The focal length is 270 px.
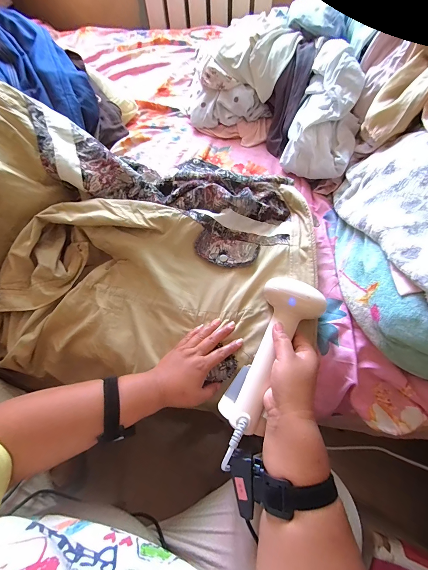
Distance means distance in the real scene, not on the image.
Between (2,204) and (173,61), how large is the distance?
0.891m

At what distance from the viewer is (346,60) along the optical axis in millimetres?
572

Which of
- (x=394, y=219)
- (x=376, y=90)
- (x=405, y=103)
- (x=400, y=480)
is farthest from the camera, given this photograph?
(x=400, y=480)

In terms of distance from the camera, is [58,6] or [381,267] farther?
[58,6]

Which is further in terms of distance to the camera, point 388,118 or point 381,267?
point 388,118

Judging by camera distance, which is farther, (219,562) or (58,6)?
(58,6)

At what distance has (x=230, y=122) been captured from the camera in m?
0.754

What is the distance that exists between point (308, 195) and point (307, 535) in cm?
60.0

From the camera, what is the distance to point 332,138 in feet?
1.953

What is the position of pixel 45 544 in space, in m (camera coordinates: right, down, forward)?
(-0.154, 0.237, 0.245)

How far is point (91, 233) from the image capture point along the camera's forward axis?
1.677 feet

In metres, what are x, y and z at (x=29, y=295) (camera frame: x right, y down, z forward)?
(-0.350, 0.020, 0.509)

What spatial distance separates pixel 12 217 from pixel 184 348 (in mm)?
398

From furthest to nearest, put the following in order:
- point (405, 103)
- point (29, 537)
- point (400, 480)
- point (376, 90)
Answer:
1. point (400, 480)
2. point (376, 90)
3. point (405, 103)
4. point (29, 537)

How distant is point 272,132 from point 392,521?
1.115 metres

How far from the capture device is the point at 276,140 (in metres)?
0.699

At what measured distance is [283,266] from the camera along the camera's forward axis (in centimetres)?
51.8

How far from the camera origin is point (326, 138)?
0.580 m

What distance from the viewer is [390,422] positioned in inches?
17.10

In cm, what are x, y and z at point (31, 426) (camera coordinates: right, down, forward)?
(-21.2, 16.4, 31.2)

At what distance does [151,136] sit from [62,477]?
96.5cm

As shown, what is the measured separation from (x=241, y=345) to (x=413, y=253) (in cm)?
29.2

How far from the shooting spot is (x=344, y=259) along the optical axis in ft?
1.627
